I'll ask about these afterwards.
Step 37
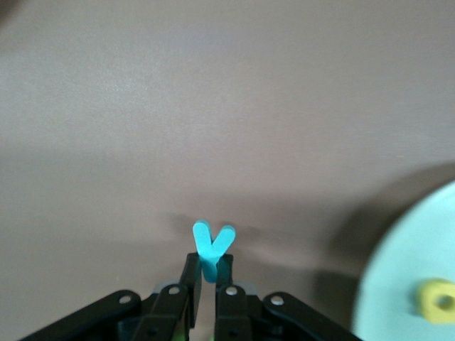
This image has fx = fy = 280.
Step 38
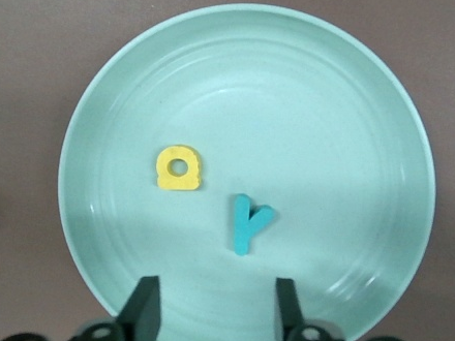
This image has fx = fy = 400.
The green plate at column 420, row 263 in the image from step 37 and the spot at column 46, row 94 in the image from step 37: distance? About 27.0 cm.
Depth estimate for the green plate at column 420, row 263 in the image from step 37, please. About 17.1 cm.
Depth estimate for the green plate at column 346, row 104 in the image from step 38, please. About 21.3 cm.
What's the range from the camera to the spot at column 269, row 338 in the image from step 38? About 23.7 cm.
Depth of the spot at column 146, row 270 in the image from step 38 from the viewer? About 24.4 cm.
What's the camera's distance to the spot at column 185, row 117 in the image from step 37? About 18.2 cm.
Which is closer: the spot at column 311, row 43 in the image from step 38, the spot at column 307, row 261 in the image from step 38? The spot at column 311, row 43 in the image from step 38.
